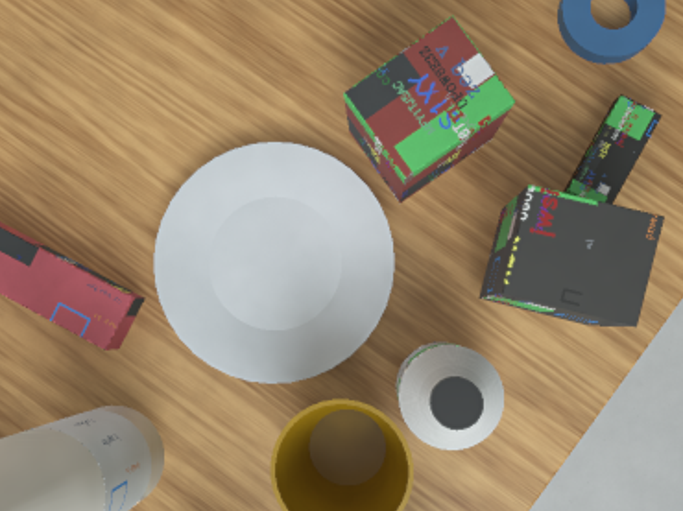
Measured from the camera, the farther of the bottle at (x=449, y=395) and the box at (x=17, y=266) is the box.
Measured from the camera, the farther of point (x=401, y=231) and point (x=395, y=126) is point (x=401, y=231).
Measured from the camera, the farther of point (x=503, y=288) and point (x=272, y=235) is point (x=272, y=235).
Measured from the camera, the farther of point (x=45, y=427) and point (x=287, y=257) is point (x=287, y=257).
